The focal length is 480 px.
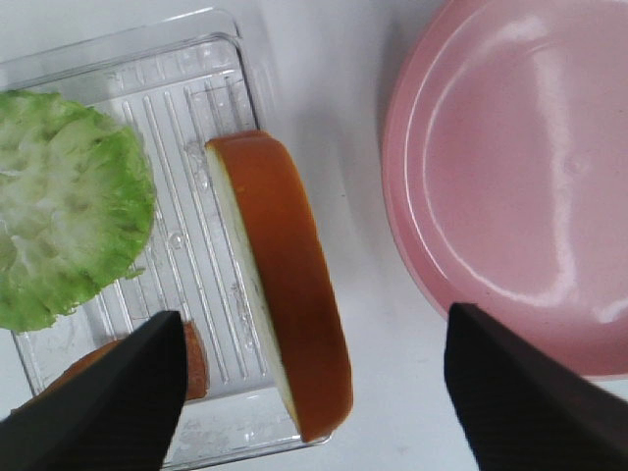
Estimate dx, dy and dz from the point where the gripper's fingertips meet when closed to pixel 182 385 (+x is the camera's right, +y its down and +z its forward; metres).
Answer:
(-0.031, 0.009, -0.006)

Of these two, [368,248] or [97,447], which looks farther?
[368,248]

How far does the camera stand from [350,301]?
0.879 feet

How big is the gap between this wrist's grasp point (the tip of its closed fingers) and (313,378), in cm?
1.7

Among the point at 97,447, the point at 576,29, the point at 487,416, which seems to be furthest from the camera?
the point at 576,29

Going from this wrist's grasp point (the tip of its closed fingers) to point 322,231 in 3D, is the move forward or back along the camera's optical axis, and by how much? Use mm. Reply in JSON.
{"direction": "forward", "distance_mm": 142}

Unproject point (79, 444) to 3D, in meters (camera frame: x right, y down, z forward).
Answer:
(-0.032, 0.032, 0.067)

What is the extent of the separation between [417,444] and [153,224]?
194 millimetres

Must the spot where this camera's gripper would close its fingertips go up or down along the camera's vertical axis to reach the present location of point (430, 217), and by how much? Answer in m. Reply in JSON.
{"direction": "up", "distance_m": 0.030}

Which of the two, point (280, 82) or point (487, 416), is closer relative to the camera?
point (487, 416)

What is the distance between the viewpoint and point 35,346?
27.4cm

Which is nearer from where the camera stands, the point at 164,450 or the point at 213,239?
the point at 164,450

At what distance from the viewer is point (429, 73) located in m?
0.238

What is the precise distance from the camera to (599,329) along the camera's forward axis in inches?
10.05

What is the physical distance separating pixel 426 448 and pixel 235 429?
0.368 feet

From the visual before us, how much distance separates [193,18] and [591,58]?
19.9cm

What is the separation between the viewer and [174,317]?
111 millimetres

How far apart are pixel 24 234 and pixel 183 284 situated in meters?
0.080

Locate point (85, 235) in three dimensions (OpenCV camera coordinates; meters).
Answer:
(-0.117, 0.011, 0.252)

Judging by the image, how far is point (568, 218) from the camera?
0.253 metres

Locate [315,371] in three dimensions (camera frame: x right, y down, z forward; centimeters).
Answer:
(0.1, 4.3, 13.2)

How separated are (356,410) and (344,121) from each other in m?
0.163

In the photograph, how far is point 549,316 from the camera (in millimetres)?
257

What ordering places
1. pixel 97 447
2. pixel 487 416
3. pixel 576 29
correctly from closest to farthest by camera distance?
pixel 97 447
pixel 487 416
pixel 576 29

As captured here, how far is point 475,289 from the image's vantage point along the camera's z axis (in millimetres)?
255

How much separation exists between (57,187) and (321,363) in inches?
6.80

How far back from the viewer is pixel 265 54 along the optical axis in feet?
0.818
